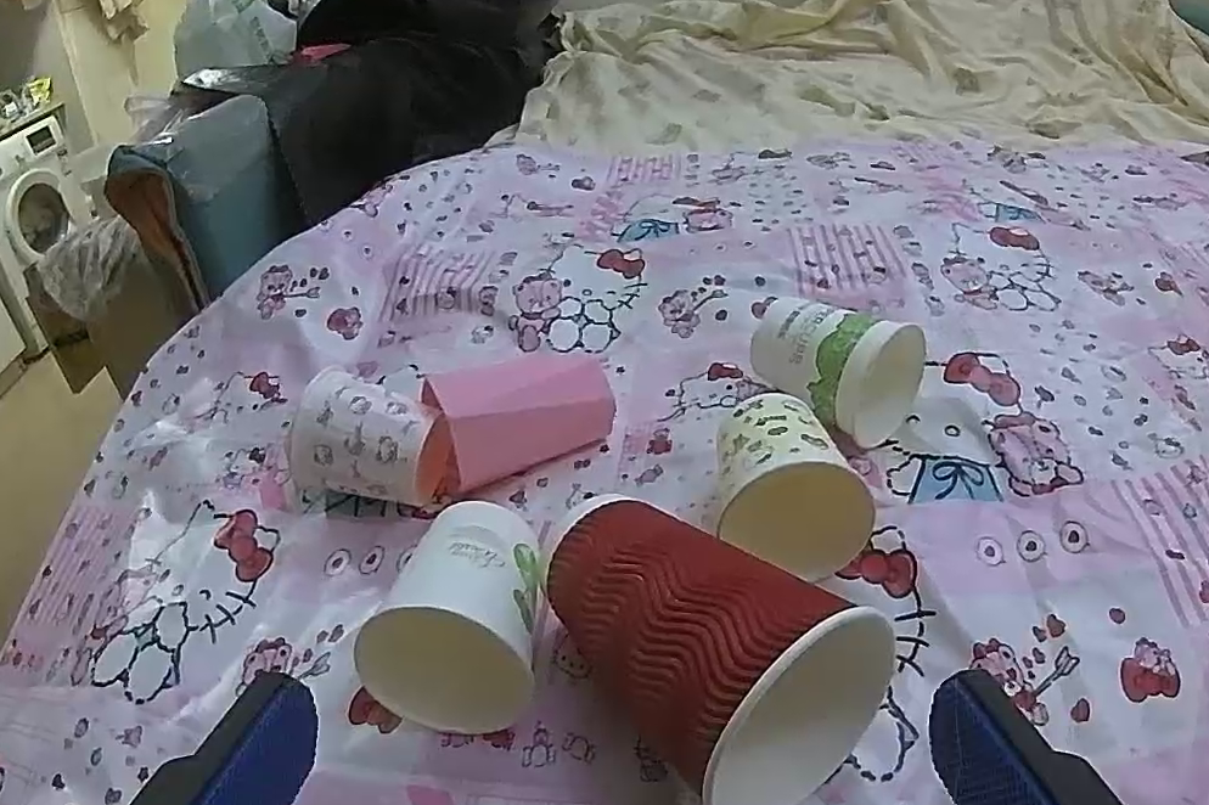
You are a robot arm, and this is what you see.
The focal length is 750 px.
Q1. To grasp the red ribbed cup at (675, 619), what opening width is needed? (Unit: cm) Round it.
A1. 7cm

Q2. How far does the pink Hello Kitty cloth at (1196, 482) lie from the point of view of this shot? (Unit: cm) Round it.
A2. 31cm

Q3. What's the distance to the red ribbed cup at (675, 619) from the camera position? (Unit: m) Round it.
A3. 0.24m

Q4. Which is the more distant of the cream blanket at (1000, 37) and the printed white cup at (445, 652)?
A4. The cream blanket

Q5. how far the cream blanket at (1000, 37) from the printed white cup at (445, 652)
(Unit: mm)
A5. 1401mm

